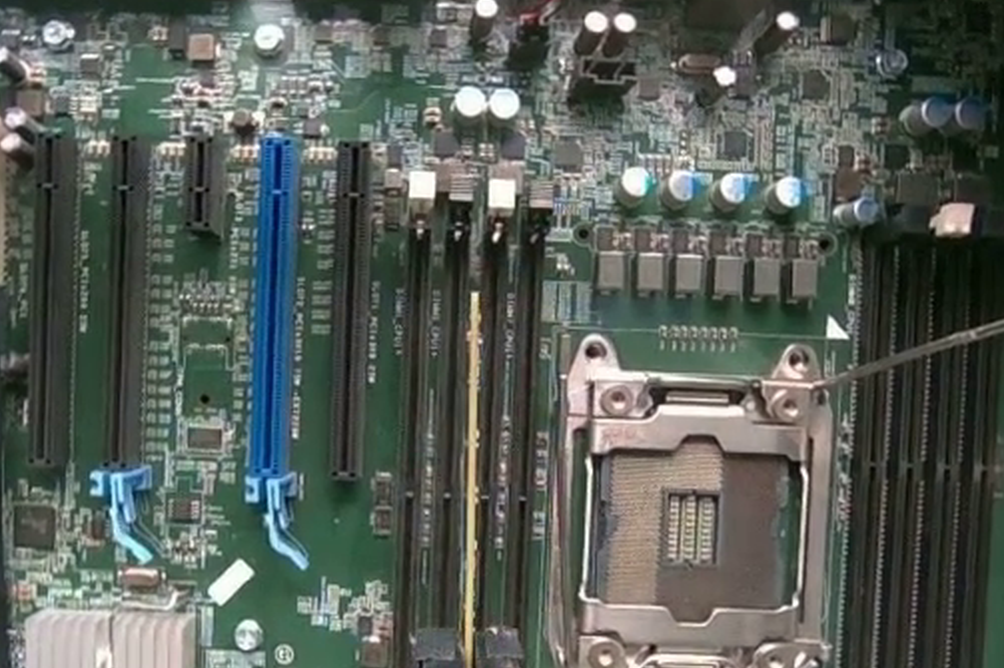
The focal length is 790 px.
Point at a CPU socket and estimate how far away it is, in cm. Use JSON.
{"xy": [691, 493], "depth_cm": 21.4}
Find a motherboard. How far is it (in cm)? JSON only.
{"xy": [434, 314], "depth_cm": 21.4}
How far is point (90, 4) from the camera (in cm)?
21.5
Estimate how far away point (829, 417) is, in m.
0.21
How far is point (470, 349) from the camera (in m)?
0.21
